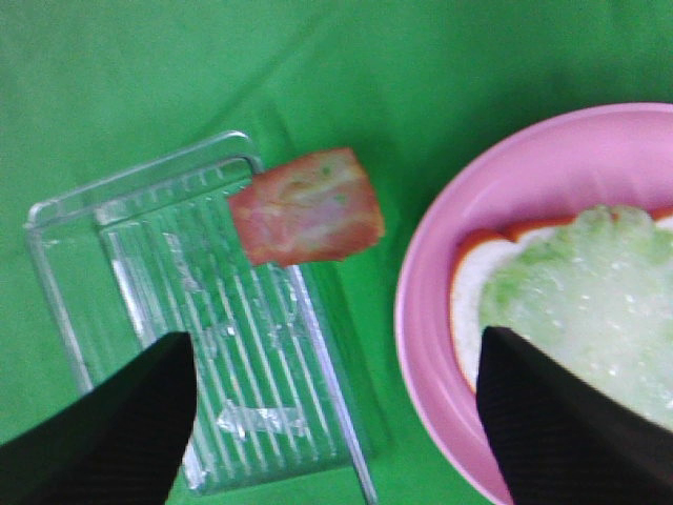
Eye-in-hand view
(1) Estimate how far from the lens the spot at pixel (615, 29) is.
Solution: Approximately 258 mm.
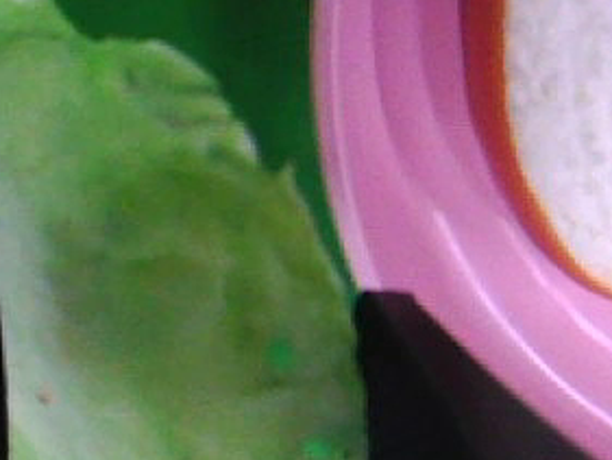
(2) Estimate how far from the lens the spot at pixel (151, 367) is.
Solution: Approximately 113 mm.
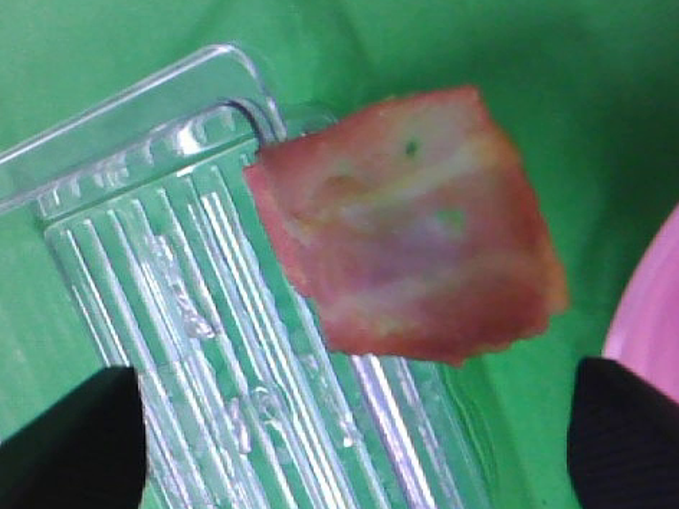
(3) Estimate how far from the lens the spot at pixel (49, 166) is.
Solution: Approximately 243 mm.
